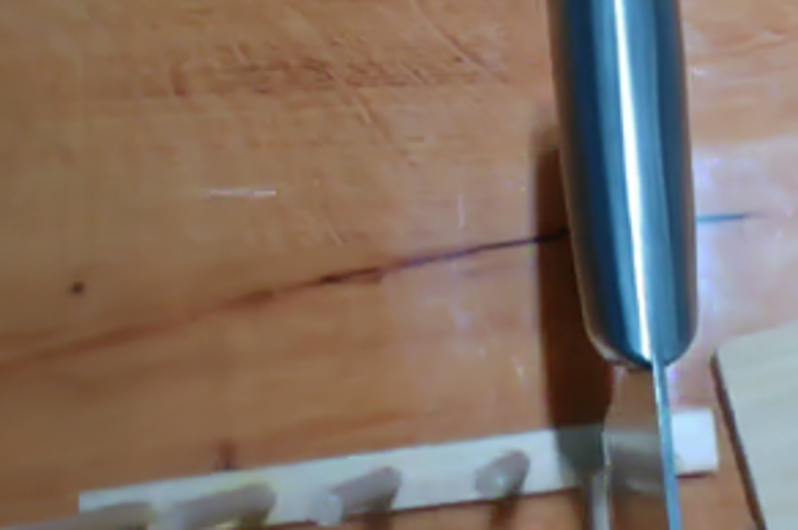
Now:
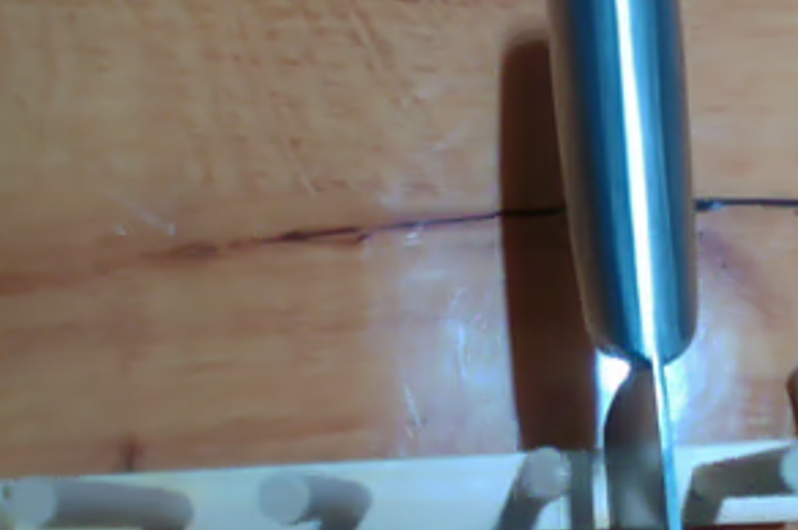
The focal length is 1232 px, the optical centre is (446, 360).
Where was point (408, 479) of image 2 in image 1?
[430, 461]
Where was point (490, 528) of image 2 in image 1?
[495, 492]
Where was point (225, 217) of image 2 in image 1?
[276, 269]
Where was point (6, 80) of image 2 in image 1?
[103, 178]
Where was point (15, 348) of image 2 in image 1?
[134, 382]
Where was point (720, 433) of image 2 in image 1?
hidden
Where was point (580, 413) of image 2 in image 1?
[554, 396]
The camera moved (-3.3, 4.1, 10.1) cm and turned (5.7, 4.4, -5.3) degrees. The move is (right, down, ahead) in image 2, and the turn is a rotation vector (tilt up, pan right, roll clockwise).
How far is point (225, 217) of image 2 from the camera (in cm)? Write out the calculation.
Match in image 1: (276, 269)
Lens distortion: small
With the camera's turn undone = (276, 269) rotated by (-5.7, -4.4, 5.3) degrees = (183, 371)
Disparity in y = 371 - 217 = 154 px
Pixels from centre = 371 - 360 = 11 px
Depth = (focal length * move down - pixels from centre * move ahead) / disparity = (1232 * 4.1 - 11 * 10.1) / 154 = (5051.2 - 111.1) / 154 = 4940.1 / 154 = 32.1 cm
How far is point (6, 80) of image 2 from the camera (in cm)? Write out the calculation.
Match in image 1: (103, 178)
Lens distortion: small
With the camera's turn undone = (103, 178) rotated by (-5.7, -4.4, 5.3) degrees = (16, 263)
Disparity in y = 263 - 80 = 183 px
Pixels from centre = 263 - 360 = -97 px
Depth = (focal length * move down - pixels from centre * move ahead) / disparity = (1232 * 4.1 - (-97) * 10.1) / 183 = (5051.2 - (-979.7)) / 183 = 6030.9 / 183 = 33.0 cm
